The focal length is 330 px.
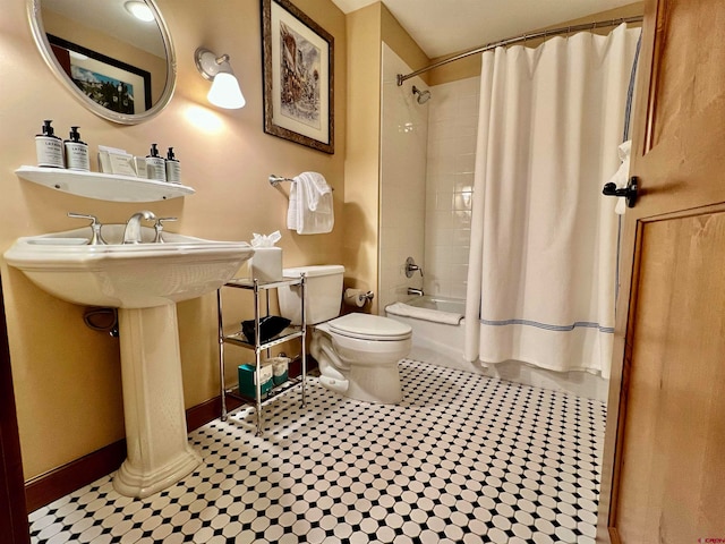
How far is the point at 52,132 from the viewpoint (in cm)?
95

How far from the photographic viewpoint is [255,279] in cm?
142

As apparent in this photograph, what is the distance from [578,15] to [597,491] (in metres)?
2.64

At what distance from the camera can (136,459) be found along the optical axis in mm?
1102

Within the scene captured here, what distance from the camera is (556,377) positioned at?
72.5 inches

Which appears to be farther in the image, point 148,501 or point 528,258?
point 528,258

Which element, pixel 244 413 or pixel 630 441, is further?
pixel 244 413

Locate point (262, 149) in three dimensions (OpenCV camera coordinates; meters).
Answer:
(-0.51, -0.62, 1.67)

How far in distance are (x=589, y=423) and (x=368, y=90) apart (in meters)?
2.20

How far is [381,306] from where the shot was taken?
2.22 m

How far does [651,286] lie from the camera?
573 mm

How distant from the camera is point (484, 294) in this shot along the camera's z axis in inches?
73.4

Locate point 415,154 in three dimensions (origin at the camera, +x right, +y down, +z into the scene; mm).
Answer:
(408, -909, 2555)

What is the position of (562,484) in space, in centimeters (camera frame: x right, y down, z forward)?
(69, 73, 114)

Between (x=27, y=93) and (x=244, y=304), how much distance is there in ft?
3.39

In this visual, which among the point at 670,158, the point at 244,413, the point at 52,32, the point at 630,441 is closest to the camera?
the point at 670,158

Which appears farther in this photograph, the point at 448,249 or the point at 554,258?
the point at 448,249

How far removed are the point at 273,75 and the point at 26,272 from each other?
1.37 meters

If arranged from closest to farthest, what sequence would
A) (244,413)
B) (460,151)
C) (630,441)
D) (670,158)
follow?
(670,158), (630,441), (244,413), (460,151)

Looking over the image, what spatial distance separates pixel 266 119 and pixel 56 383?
137 cm

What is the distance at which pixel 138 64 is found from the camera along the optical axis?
119 cm

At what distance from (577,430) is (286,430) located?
1290 mm

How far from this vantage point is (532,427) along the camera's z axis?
1.48m
